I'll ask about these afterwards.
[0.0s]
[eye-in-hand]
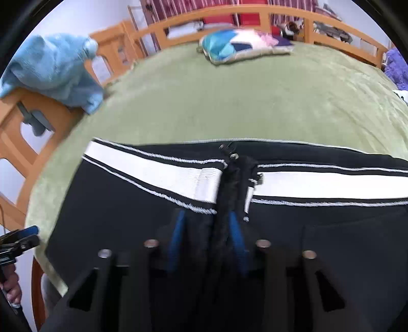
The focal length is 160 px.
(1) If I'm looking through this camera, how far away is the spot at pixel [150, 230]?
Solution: Maybe 15.1 cm.
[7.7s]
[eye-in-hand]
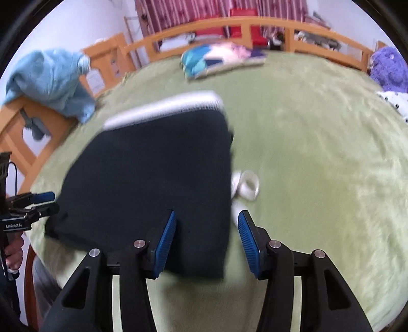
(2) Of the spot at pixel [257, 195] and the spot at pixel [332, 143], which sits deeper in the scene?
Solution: I think the spot at pixel [332, 143].
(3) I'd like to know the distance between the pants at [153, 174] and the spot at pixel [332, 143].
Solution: They're about 30.9 cm apart.
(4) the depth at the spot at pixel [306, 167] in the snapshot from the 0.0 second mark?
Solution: Maybe 14.5 cm.
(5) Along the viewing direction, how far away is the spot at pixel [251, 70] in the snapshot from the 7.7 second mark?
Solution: I'd say 50.5 cm.
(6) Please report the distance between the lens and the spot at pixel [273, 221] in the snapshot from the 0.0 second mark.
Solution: That's 13.1 cm.
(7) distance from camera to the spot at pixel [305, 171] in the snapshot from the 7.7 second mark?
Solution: About 19.9 cm from the camera.
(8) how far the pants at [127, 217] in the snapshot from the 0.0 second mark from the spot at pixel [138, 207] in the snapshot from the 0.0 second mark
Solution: Just about 2.1 cm.
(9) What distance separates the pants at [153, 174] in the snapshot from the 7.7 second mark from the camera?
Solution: 18.4 cm, roughly.
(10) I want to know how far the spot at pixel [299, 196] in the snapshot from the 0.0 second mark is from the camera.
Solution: That's 13.4 cm.
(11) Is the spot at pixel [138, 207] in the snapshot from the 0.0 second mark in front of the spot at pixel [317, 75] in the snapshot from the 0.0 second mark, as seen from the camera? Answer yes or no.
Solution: yes
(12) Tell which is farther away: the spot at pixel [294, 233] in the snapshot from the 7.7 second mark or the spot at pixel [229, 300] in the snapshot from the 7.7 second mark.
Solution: That would be the spot at pixel [294, 233] in the snapshot from the 7.7 second mark.
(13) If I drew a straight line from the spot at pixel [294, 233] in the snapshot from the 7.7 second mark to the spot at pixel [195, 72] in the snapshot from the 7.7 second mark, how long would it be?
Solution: approx 55.9 cm
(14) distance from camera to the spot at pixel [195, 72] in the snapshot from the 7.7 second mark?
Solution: Its depth is about 48.1 cm.
